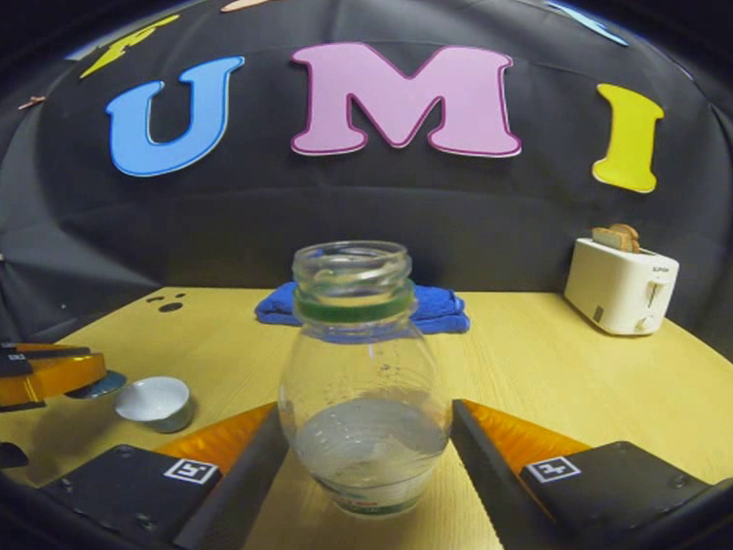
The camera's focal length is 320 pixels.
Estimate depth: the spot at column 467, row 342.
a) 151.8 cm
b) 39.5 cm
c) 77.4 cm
b

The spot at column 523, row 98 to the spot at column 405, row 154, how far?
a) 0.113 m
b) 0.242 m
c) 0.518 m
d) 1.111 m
b

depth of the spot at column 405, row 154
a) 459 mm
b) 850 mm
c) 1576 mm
a

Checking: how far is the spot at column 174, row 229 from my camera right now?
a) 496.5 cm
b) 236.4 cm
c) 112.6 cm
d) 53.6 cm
d

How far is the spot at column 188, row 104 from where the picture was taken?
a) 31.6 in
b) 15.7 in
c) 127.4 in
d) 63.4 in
b

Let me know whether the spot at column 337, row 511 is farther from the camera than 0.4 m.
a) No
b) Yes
a

